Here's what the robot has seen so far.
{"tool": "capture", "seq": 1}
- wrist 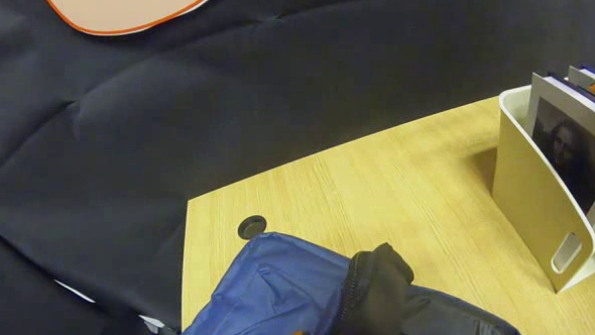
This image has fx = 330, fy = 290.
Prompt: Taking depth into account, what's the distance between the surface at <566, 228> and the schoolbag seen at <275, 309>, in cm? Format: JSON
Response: {"result_cm": 36.5}

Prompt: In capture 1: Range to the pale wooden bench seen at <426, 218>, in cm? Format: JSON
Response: {"result_cm": 47.4}

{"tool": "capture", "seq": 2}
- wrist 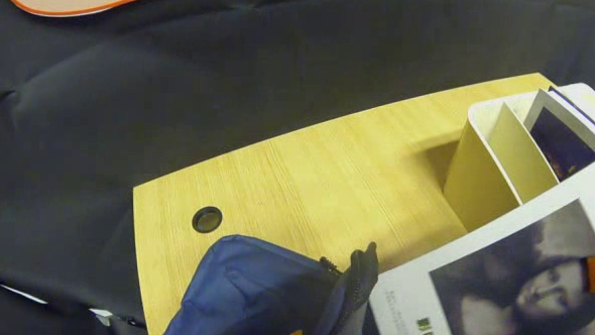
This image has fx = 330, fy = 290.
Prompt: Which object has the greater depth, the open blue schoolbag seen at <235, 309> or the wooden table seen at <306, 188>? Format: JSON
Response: {"result": "wooden table"}

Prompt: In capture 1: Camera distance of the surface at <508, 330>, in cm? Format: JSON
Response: {"result_cm": 26.2}

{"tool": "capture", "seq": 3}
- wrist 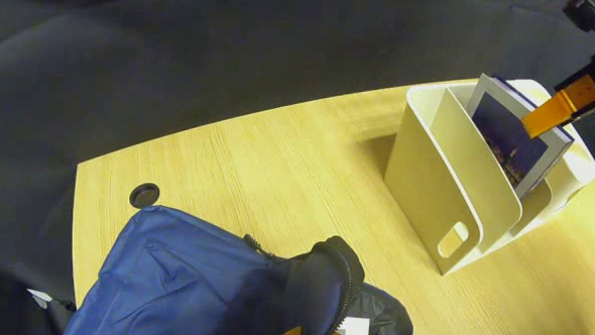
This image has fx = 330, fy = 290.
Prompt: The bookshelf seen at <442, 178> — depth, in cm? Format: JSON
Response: {"result_cm": 39.6}

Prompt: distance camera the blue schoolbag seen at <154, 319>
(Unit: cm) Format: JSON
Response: {"result_cm": 30.1}

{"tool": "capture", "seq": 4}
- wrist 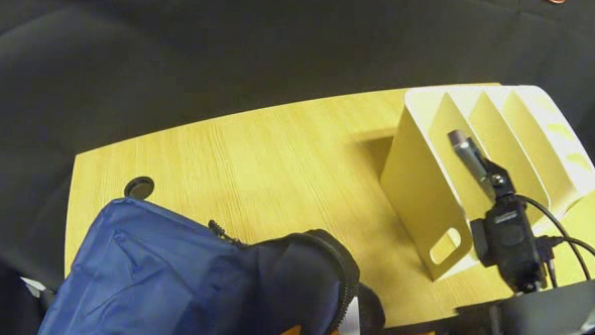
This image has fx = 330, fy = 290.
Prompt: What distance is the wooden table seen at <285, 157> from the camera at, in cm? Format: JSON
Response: {"result_cm": 58.3}

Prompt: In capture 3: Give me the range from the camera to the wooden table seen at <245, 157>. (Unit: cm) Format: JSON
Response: {"result_cm": 58.9}

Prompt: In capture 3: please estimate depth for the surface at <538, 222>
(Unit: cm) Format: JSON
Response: {"result_cm": 46.9}

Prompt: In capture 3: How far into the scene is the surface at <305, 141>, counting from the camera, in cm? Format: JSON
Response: {"result_cm": 62.0}

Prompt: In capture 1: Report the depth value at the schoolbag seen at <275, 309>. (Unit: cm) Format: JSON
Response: {"result_cm": 34.3}

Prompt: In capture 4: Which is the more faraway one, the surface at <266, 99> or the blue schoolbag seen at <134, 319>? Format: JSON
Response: {"result": "surface at <266, 99>"}

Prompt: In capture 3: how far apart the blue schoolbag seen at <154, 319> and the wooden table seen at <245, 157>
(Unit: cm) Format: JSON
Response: {"result_cm": 36.4}

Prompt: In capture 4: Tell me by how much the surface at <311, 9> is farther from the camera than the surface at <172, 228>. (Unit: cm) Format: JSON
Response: {"result_cm": 9.1}

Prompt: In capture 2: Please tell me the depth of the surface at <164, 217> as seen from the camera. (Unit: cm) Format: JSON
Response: {"result_cm": 57.4}

